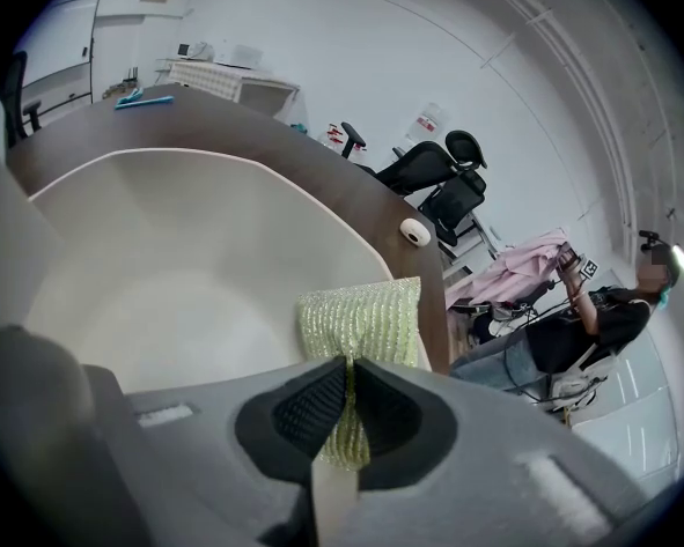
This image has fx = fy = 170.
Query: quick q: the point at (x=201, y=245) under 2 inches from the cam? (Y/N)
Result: N.
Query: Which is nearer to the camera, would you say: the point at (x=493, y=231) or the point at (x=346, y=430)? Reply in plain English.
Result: The point at (x=493, y=231) and the point at (x=346, y=430) differ in depth, and the closer of them is the point at (x=346, y=430).
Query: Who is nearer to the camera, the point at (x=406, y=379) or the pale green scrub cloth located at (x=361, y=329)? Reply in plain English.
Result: Between the pale green scrub cloth located at (x=361, y=329) and the point at (x=406, y=379), the nearer to the camera turns out to be the point at (x=406, y=379).
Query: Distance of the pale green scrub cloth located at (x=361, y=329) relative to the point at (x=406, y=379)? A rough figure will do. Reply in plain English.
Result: In the real scene, the point at (x=406, y=379) and the pale green scrub cloth located at (x=361, y=329) are separated by 2 inches, point to point.
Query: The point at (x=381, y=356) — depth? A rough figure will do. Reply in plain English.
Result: The point at (x=381, y=356) sits 4 inches from the camera.
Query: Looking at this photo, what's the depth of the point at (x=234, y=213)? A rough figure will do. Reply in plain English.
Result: The depth of the point at (x=234, y=213) is 5 inches.
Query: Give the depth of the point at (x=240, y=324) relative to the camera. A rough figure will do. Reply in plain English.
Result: The photo places the point at (x=240, y=324) at a depth of 6 inches.
